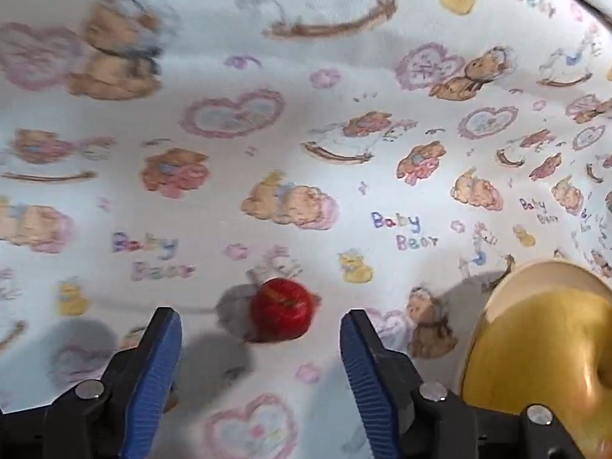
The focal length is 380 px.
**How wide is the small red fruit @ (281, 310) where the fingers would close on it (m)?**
Approximately 0.028m

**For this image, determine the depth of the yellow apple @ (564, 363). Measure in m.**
Approximately 0.084m

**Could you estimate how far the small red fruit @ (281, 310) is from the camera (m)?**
Approximately 0.144m

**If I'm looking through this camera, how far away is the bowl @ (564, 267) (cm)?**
Approximately 16.8cm

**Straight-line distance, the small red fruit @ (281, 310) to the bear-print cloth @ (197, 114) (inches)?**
Approximately 3.1in

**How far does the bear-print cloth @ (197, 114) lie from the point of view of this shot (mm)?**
Approximately 128mm

